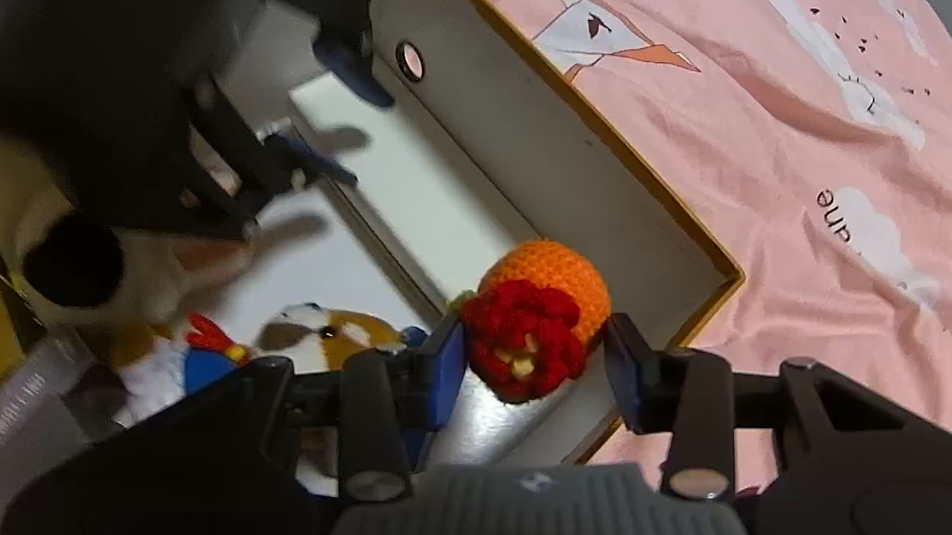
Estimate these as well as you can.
1. the pink bedspread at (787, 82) vs the red flower at (525, 348), which is further away
the pink bedspread
2. teleop here, will the red flower at (525, 348) fit between the pads at 5.5 cm open? (yes/no)
yes
